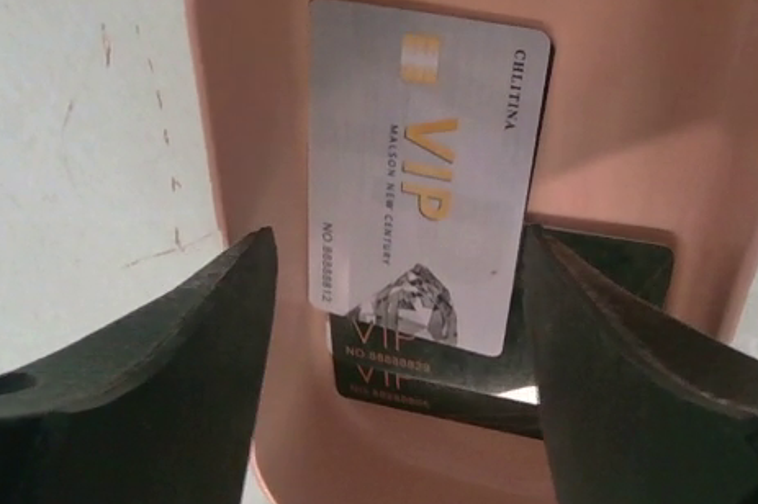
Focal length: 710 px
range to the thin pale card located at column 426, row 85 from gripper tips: 3.7 centimeters.
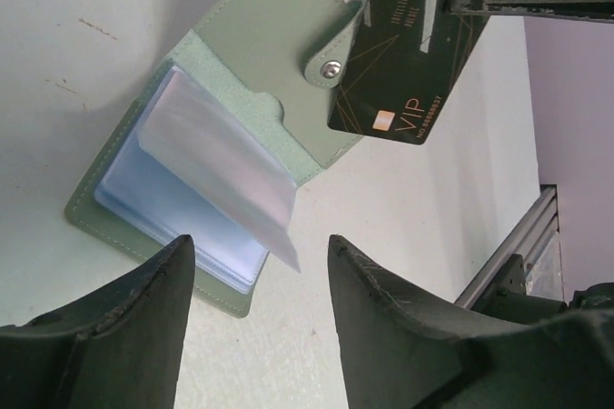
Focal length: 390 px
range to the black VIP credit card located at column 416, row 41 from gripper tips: 11.6 centimeters.
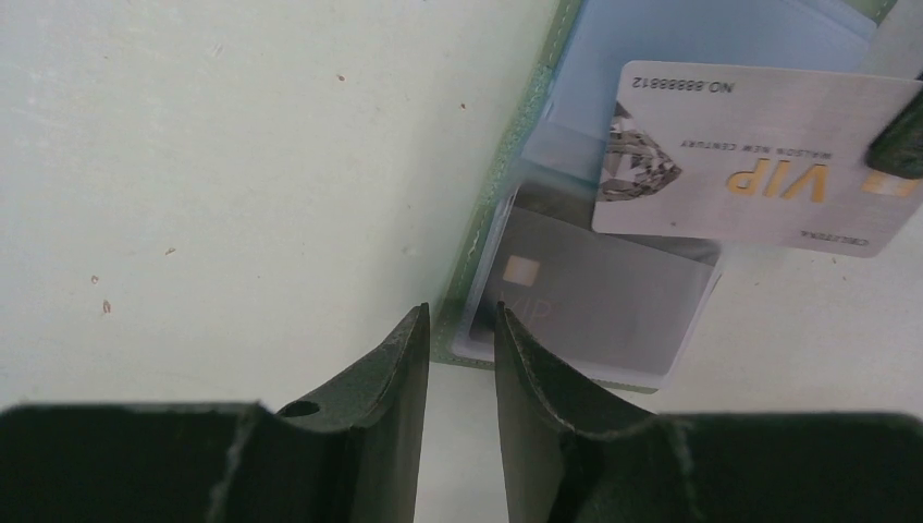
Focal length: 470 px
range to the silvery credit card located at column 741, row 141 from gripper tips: 9.6 centimeters.
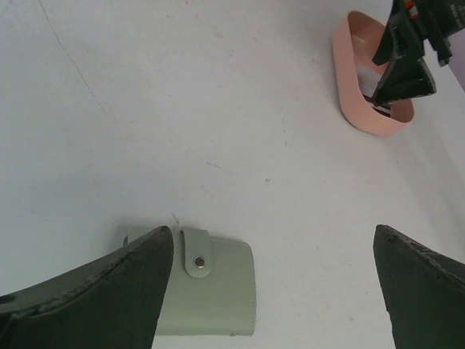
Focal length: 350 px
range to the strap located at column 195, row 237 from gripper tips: 15.1 centimeters.
